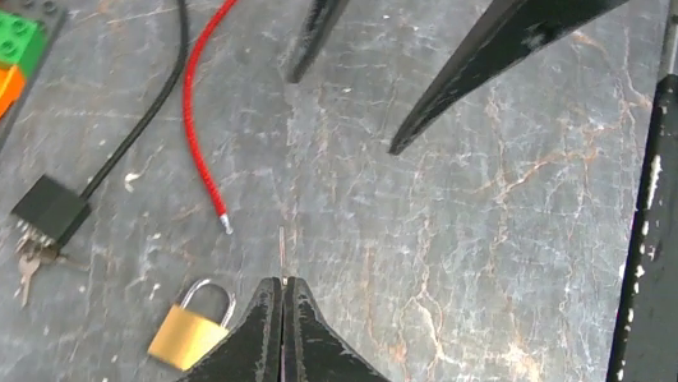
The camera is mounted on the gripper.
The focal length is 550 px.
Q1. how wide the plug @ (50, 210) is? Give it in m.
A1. 0.035 m

